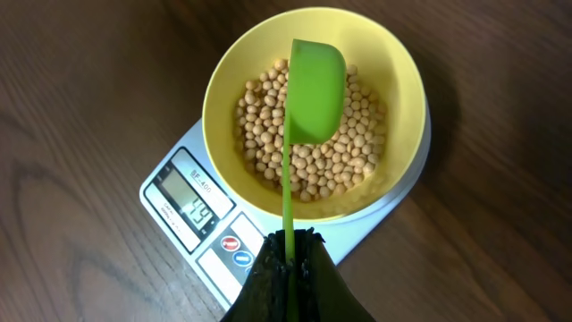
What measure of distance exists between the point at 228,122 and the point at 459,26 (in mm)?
203

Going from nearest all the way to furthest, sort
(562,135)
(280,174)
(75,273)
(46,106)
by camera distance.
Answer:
(280,174) < (562,135) < (75,273) < (46,106)

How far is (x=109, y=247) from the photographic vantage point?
0.846ft

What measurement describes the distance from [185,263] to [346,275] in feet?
0.433

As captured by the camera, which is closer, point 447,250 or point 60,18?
point 447,250

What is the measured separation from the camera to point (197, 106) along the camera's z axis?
0.265 meters

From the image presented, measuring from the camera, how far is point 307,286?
0.066m

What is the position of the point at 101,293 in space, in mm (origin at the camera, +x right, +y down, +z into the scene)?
(-160, 118, 252)

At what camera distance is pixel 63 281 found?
0.261 metres

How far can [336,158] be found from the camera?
0.183 metres

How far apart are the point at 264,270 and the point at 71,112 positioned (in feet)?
1.013

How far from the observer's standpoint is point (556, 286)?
19.1cm

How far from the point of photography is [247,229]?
0.215 meters

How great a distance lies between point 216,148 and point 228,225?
76mm

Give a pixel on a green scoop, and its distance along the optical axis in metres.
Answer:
(315, 85), 0.120 metres

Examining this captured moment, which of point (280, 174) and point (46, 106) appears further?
point (46, 106)

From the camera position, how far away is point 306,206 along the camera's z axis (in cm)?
17.2

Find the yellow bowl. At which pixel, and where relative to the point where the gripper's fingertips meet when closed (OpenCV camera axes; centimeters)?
(219, 89), offset (-3.8, -7.7, 8.0)

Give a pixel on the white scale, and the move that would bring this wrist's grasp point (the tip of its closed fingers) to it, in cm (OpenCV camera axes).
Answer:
(193, 207), offset (-7.2, 0.4, 13.7)

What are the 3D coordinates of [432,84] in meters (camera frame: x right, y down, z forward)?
(0.118, -0.059, 0.229)
